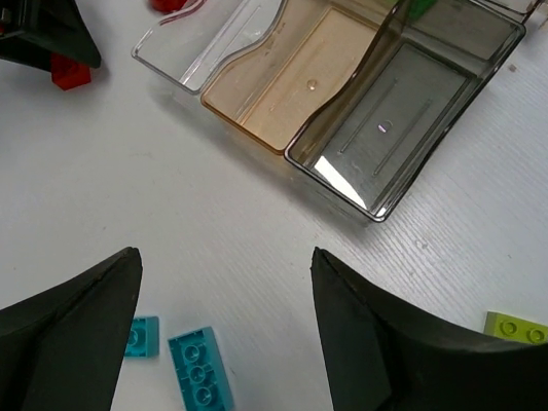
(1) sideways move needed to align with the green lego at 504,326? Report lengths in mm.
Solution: 178 millimetres to the right
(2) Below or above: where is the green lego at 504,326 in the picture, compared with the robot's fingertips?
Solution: below
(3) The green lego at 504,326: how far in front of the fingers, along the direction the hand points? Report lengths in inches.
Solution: 1.1 inches
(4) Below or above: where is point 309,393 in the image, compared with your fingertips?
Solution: below
